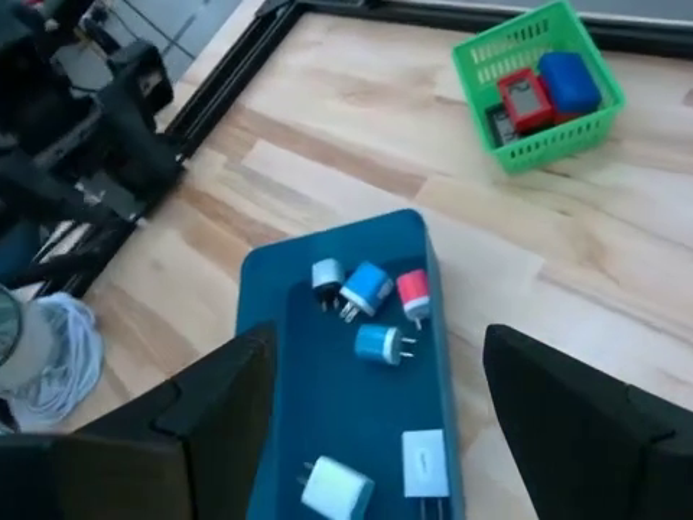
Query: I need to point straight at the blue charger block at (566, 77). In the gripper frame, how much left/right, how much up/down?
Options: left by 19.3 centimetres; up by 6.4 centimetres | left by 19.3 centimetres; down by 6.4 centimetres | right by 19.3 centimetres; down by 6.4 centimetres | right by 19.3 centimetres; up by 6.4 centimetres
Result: right by 19.3 centimetres; up by 6.4 centimetres
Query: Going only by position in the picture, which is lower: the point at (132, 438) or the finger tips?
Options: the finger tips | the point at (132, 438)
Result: the point at (132, 438)
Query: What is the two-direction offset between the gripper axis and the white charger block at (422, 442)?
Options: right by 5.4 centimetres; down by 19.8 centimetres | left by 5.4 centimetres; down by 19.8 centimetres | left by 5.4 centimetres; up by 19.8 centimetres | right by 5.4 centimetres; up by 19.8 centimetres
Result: right by 5.4 centimetres; down by 19.8 centimetres
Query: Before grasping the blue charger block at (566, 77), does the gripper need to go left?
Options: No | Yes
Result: No
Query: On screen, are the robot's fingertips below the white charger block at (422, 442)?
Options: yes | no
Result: no
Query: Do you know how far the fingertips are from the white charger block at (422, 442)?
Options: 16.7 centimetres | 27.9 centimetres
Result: 27.9 centimetres
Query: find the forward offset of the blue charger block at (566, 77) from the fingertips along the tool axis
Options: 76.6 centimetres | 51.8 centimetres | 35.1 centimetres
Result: 35.1 centimetres
